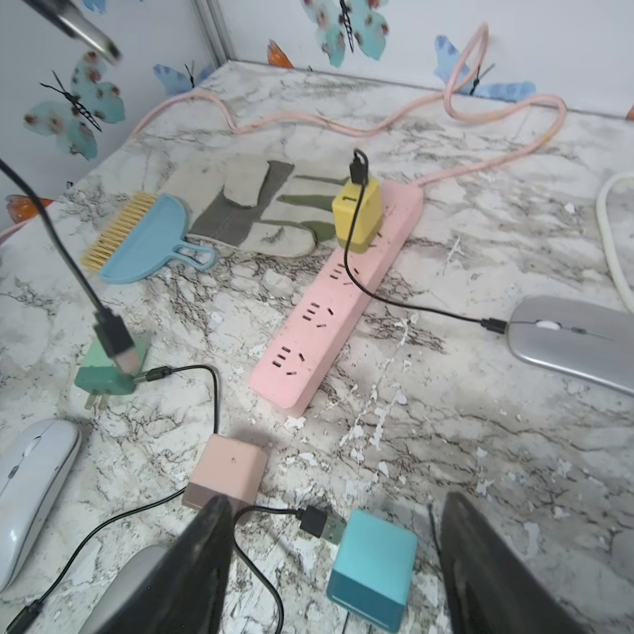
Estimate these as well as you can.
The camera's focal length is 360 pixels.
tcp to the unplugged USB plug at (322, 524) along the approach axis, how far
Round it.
8 cm
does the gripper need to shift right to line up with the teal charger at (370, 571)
Yes
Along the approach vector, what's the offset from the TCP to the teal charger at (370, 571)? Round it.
5 cm
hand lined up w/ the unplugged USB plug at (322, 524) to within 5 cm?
No
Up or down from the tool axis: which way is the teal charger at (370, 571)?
Down
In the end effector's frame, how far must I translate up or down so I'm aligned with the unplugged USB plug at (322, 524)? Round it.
Down 12 cm
